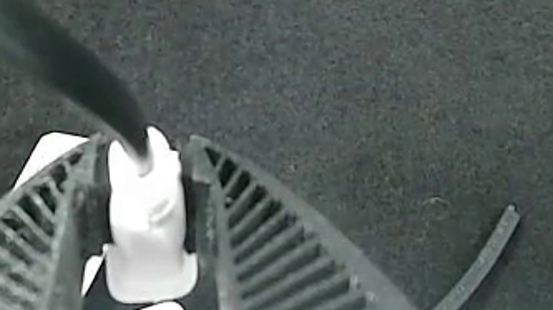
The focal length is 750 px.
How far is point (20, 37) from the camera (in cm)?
7.4
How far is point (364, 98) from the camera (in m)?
0.223
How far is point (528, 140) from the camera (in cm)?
21.3
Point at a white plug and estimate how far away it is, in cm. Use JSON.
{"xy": [148, 264], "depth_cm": 12.3}
